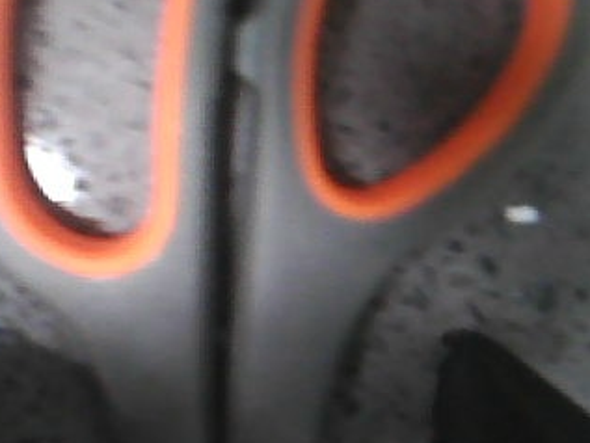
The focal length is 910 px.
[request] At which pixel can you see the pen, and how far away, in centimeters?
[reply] no pen in view
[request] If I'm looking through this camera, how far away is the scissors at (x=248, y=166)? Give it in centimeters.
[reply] roughly 11.8 cm
